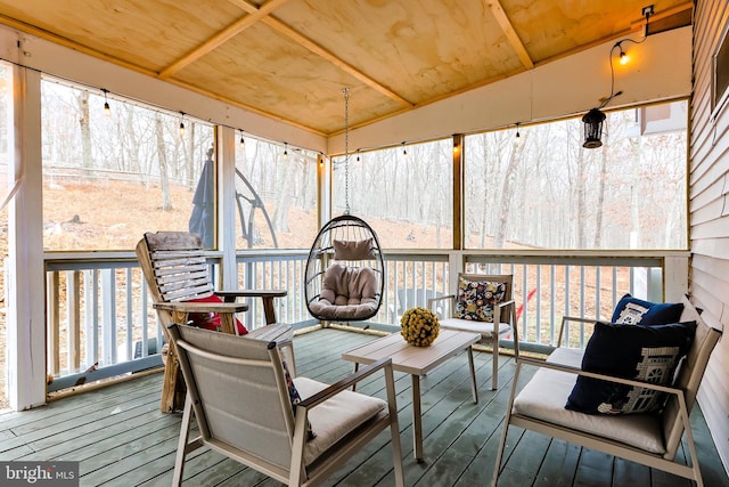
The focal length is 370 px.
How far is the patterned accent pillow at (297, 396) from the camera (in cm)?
127.1
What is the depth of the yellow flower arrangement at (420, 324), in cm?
252.5
